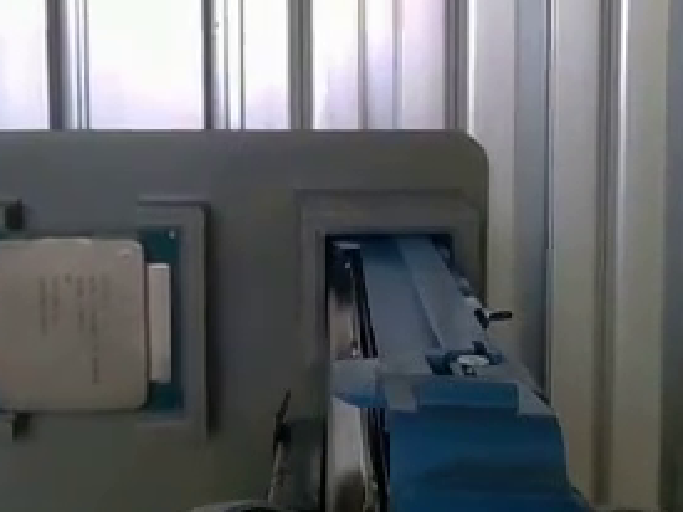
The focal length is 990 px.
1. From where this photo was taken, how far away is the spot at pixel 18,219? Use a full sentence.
In this image, the depth of the spot at pixel 18,219 is roughly 240 mm.
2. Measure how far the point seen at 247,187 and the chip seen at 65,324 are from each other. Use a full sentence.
In the real scene, the point seen at 247,187 and the chip seen at 65,324 are separated by 54 mm, point to point.
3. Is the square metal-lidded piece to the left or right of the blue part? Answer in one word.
Left
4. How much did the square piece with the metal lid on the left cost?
The photo gives no way to tell what it cost.
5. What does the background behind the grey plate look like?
It is a pale, metallic-looking surface with ridges or grooves running up and down the picture.
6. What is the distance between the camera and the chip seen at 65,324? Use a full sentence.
In this image, the depth of the chip seen at 65,324 is roughly 236 mm.
